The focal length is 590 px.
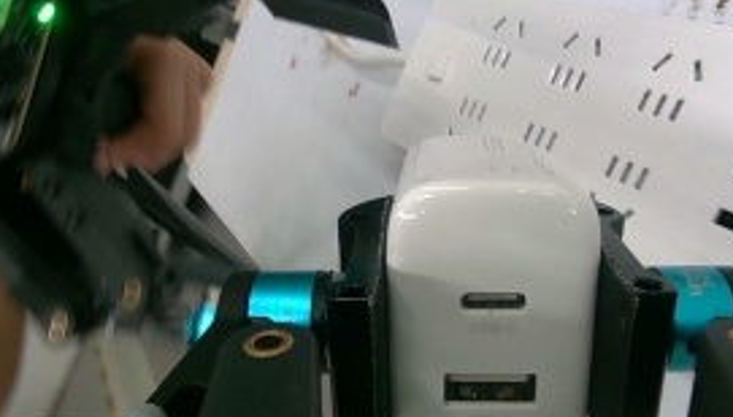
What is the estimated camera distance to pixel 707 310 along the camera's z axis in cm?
8.0

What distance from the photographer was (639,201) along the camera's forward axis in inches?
7.46

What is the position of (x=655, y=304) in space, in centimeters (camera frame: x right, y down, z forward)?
(3.8, 1.3, 7.4)

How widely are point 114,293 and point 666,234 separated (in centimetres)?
16.5

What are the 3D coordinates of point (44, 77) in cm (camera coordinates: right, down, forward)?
(-8.8, -3.6, 16.7)

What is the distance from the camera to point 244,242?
462mm

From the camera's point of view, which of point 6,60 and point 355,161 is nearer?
point 6,60

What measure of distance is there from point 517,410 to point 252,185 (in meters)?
0.401

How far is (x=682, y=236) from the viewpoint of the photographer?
0.577ft

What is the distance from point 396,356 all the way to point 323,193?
12.04 inches

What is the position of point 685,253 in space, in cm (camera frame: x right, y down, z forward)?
(9.9, 1.4, 17.4)

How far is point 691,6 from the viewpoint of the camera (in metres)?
0.219

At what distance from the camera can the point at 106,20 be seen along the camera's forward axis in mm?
171

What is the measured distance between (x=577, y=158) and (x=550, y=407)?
14.2 cm

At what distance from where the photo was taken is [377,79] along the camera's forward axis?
373 mm

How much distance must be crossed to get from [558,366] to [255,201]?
0.395 meters

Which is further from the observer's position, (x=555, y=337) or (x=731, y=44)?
(x=731, y=44)

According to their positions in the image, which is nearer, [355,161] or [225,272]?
[225,272]

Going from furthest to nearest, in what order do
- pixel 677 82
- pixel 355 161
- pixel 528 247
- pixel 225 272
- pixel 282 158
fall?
pixel 282 158
pixel 355 161
pixel 677 82
pixel 225 272
pixel 528 247

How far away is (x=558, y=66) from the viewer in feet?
0.751

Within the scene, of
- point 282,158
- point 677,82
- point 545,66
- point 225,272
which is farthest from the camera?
point 282,158

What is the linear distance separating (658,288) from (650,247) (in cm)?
11.9

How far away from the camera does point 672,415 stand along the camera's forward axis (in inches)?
7.59
